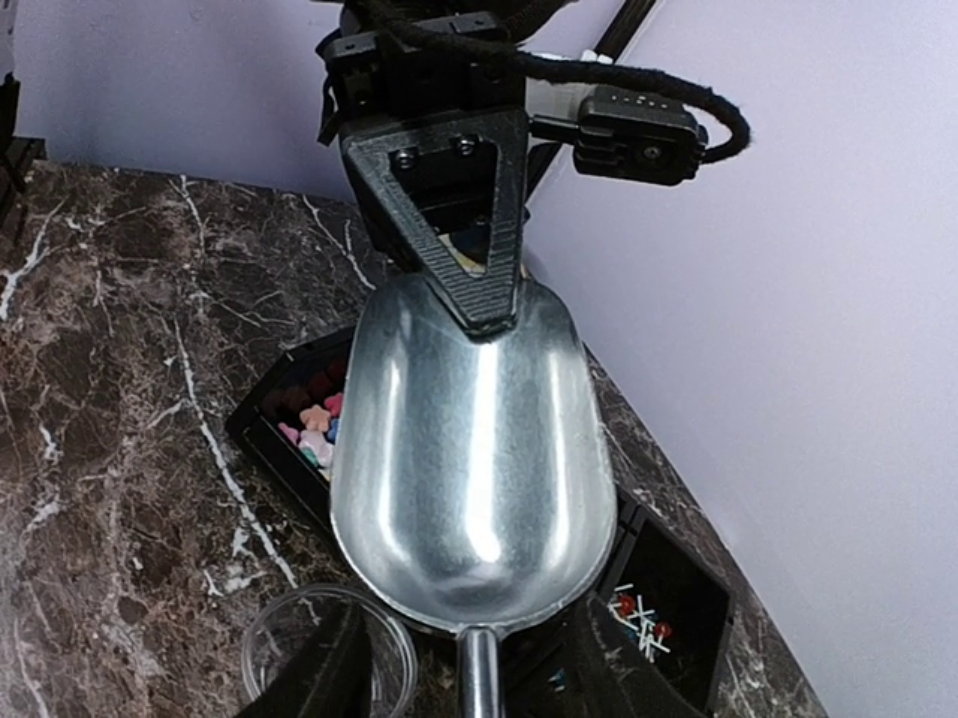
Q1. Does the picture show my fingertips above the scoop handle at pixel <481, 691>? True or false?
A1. True.

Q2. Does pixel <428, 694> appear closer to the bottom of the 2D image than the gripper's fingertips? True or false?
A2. True.

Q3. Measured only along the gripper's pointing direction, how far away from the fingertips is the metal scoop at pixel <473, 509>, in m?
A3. 0.024

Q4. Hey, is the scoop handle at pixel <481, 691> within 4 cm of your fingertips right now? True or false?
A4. True.

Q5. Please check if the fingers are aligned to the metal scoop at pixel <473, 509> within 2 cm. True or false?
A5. True.

